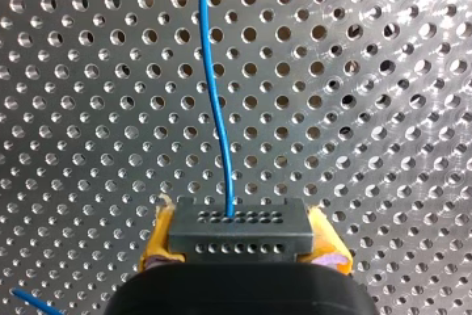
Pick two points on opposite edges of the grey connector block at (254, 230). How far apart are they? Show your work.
Actual size ≈ 4.0 cm
Edges: (169, 230), (311, 230)
Size in pixels = 311 - 169 = 142 px
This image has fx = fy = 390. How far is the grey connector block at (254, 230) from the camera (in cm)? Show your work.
Depth = focal length · actual size / size in pixels = 390 · 4.0 / 142 = 11.0 cm
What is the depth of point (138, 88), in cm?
25.5
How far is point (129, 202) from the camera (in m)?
0.29
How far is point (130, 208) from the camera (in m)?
0.29
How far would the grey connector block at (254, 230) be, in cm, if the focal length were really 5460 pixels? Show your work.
Depth = focal length · actual size / size in pixels = 5460 · 4.0 / 142 = 153.8 cm
